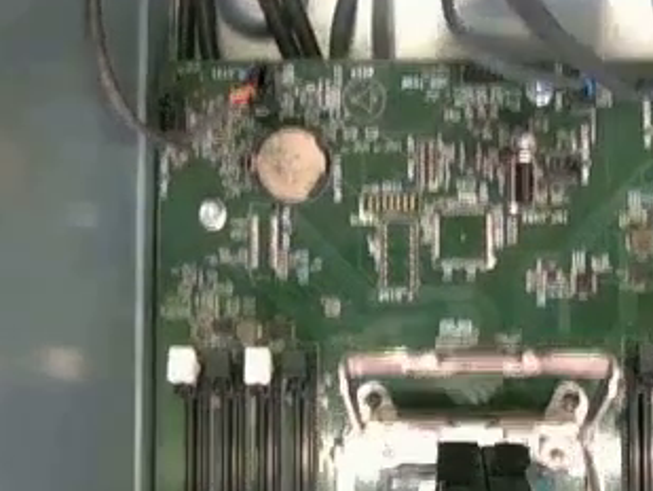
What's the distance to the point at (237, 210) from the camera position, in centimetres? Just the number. 24.7
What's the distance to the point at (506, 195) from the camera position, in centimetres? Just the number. 23.6
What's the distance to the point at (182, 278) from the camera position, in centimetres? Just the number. 25.0
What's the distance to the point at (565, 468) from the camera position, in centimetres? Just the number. 23.3
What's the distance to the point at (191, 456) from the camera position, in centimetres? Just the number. 24.8
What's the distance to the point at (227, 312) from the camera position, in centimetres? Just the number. 24.9
